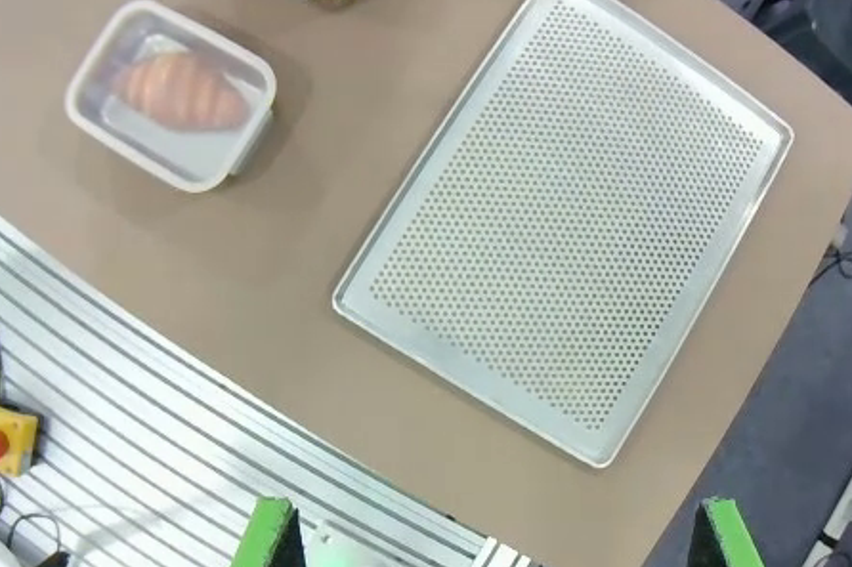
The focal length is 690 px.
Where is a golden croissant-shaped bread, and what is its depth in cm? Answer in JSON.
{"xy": [174, 88], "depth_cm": 56.1}
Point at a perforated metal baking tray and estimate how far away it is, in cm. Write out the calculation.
Position in the image: (543, 260)
Edges: (437, 132), (705, 297)
Span in pixels = √((705 − 437)² + (297 − 132)²) = 315 px
True span ≈ 30.5 cm
Distance from the camera = focal length × true span / span in pixels = 690 × 30.5 / 315 = 66.8 cm
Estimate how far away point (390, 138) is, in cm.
62.9
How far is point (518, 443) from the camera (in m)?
0.652
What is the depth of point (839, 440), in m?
1.675
